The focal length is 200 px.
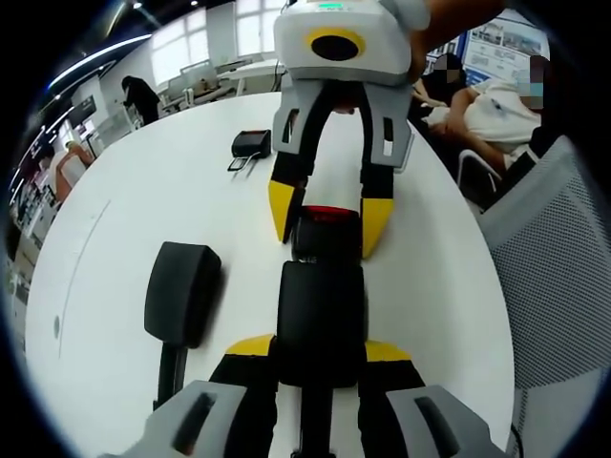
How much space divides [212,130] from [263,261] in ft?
1.09

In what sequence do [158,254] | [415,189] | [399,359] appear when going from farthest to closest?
[415,189]
[158,254]
[399,359]

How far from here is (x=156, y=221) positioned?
0.603ft

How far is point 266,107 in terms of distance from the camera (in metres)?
0.38

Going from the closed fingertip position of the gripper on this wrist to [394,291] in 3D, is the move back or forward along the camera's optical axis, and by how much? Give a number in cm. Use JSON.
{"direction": "forward", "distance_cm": 3.0}

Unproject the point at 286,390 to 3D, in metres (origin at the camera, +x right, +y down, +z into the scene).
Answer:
(-0.018, 0.092, 0.106)

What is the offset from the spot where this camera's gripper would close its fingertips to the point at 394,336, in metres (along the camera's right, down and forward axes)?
(0.054, 0.005, 0.011)

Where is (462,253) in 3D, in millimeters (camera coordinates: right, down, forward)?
(149, 6, 165)

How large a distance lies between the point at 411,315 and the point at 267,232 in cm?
13.7

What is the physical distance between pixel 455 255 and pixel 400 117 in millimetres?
137

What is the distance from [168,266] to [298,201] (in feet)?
0.37

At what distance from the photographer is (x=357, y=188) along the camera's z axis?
0.21m

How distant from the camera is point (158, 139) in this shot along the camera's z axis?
0.34 meters

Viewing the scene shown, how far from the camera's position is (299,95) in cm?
11.9

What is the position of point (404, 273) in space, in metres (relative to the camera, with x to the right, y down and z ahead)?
(0.074, 0.022, 0.154)

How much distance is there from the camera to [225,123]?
12.97 inches

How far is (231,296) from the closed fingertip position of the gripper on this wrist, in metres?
0.07

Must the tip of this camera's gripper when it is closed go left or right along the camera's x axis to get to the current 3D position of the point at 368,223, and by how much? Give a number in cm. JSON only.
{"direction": "right", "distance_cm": 3.5}

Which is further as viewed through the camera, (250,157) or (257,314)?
(250,157)

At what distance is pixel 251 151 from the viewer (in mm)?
226

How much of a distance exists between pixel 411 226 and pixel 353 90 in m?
0.14

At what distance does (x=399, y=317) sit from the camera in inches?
5.28

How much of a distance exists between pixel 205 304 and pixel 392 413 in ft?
0.44

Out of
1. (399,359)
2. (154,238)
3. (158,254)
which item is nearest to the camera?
(399,359)

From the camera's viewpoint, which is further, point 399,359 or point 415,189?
point 415,189

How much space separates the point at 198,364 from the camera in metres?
0.11

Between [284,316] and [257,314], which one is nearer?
[284,316]
